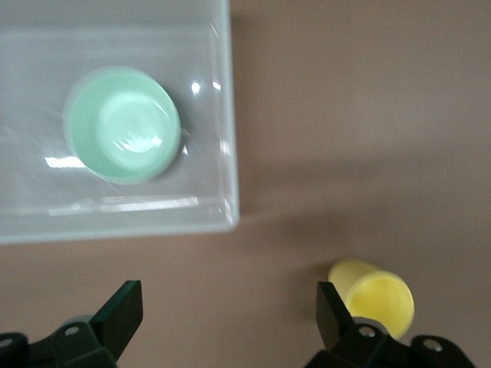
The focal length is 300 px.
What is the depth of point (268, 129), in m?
0.37
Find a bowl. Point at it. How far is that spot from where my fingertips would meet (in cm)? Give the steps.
Where the fingertips would meet: at (229, 299), depth ≈ 16.4 cm
Bowl: at (123, 124), depth ≈ 36.1 cm
Ahead = object depth − fingertip depth = 36.1 − 16.4 = 19.7 cm
Right of the fingertips ≈ -14.2 cm
Down from the fingertips ≈ -13.9 cm
Distance = √(ahead² + right² + down²) = √(19.7² + (-14.2)² + (-13.9)²) = 28.0 cm
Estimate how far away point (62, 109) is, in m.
0.36
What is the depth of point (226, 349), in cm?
39.0
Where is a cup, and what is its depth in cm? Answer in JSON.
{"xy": [372, 294], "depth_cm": 36.7}
